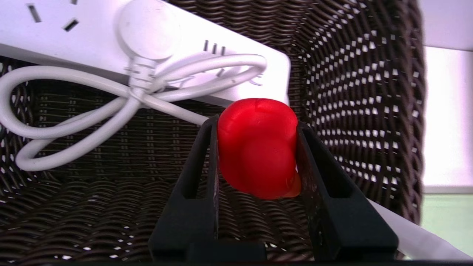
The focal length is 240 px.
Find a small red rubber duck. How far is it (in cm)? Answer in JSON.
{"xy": [258, 151], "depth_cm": 11.4}
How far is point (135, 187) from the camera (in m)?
0.191
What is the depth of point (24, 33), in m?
0.109
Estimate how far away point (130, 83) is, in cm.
12.6
